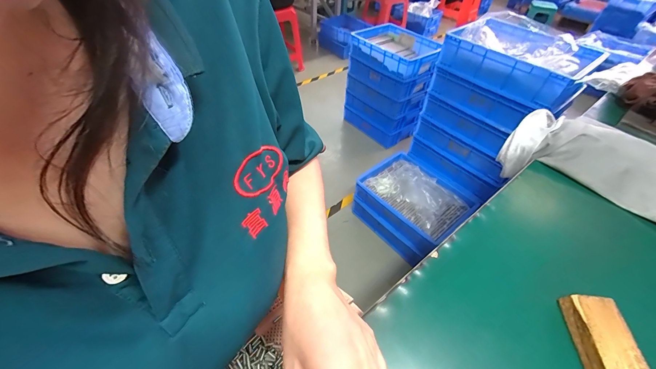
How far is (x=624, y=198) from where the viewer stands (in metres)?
0.389

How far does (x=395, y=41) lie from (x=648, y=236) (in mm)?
1362

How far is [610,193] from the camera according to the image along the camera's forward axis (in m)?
0.397

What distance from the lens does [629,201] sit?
0.385 metres

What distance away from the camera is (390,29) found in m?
1.477

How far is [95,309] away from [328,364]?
0.473 feet

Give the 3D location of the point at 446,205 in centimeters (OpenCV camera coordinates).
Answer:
(44.8, 8.0, 106.9)

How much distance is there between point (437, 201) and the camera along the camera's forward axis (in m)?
1.065

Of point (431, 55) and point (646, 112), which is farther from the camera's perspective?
point (431, 55)

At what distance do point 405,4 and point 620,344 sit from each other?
2584 millimetres

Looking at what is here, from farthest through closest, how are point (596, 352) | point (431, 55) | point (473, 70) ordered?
point (431, 55), point (473, 70), point (596, 352)

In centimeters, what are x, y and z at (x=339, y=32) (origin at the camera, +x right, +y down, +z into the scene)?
(9.1, -116.9, 219.0)

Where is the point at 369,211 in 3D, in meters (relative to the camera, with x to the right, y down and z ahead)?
(0.172, 0.115, 1.183)

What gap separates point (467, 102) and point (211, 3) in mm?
950

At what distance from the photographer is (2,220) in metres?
0.121

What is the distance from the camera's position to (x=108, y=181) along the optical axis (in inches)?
5.71

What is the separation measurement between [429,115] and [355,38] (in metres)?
0.585

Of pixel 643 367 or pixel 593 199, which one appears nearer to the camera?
pixel 643 367

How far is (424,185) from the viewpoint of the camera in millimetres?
1145

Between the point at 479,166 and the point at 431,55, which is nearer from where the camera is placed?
the point at 479,166

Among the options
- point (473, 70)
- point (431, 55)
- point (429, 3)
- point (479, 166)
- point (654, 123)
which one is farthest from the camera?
point (429, 3)

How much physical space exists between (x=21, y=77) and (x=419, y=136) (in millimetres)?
1159

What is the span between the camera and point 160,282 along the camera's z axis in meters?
0.160
